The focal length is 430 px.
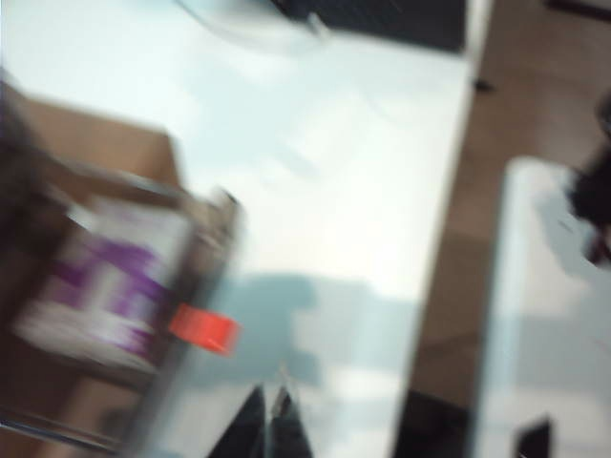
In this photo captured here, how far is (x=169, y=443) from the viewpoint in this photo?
27.2 cm

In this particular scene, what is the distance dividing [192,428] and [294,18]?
0.46m

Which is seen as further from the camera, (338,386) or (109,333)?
(338,386)

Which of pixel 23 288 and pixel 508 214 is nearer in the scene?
pixel 23 288

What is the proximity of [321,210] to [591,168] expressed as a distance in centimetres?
23.2

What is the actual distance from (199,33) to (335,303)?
0.36 metres

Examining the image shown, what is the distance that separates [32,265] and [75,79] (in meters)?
0.28

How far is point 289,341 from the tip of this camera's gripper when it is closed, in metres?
0.23

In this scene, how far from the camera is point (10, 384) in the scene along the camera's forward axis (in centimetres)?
22.2

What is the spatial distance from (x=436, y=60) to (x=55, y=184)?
0.43 metres

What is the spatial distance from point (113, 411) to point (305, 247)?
0.18 meters

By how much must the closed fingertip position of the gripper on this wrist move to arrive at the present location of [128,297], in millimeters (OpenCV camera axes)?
(-76, -7, 106)

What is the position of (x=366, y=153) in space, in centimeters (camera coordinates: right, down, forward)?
(5.2, -7.6, 42.6)

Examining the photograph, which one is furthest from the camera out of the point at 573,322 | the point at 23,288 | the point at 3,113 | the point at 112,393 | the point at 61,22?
the point at 61,22

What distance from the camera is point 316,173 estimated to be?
40.5 cm

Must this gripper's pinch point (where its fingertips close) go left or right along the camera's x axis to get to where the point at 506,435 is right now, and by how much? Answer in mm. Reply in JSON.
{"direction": "right", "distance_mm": 144}

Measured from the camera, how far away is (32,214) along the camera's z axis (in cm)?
22.8

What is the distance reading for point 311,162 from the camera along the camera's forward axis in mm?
411

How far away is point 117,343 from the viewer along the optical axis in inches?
7.49

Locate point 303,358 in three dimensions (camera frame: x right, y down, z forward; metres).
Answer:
(-0.008, 0.092, 0.311)

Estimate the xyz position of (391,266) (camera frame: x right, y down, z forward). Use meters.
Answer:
(0.065, 0.030, 0.360)

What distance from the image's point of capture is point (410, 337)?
32.9cm

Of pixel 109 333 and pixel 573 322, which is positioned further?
pixel 573 322

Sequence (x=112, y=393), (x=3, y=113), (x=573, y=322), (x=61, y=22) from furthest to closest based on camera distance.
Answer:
1. (x=61, y=22)
2. (x=573, y=322)
3. (x=112, y=393)
4. (x=3, y=113)

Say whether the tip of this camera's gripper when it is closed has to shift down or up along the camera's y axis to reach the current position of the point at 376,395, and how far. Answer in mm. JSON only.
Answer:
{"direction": "down", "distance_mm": 78}

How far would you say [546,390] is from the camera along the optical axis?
0.33m

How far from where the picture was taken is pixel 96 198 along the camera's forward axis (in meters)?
0.26
